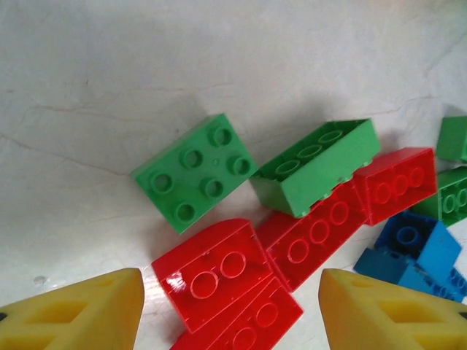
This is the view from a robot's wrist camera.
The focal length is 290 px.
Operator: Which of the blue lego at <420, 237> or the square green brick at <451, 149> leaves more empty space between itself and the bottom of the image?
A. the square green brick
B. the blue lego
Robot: A
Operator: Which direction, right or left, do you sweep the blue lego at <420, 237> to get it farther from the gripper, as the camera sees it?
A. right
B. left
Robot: A
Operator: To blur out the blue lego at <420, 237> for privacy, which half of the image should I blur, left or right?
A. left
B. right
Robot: B
